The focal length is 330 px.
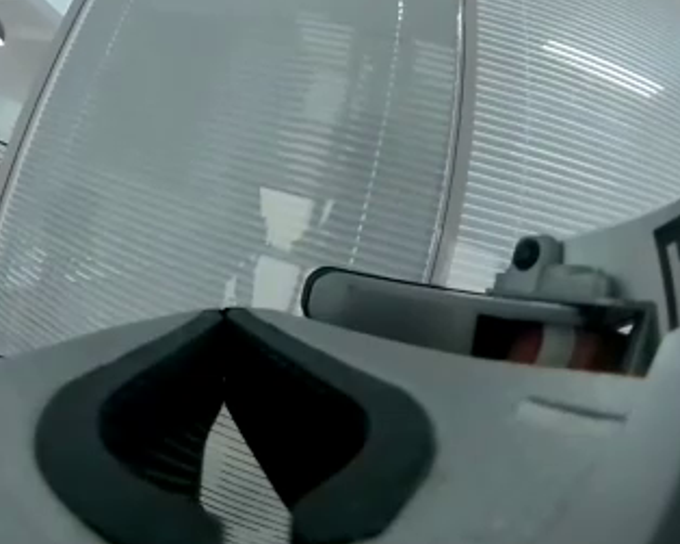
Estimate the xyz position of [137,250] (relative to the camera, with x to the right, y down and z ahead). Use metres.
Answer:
(-0.449, -0.026, 0.656)

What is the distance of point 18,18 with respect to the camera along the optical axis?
1277 millimetres

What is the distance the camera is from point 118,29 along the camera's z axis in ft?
1.895

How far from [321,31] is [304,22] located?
51mm

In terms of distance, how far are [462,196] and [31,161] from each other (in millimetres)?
1100

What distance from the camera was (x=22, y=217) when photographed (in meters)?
0.605

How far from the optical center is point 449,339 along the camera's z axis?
0.432 feet

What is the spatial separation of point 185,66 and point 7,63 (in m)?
2.654

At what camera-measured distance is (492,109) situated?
0.713m

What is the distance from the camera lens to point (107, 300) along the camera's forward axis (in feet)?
2.162

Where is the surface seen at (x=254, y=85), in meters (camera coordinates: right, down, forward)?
(-0.179, -0.423, 0.650)

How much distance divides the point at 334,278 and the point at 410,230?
607 mm

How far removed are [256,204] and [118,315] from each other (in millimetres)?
420

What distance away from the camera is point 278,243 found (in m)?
0.690

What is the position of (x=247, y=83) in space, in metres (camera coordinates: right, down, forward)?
(-0.194, -0.429, 0.647)

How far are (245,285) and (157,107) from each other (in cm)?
48.0

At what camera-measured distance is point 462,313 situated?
13.1 centimetres

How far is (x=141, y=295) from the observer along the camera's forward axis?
66.8cm
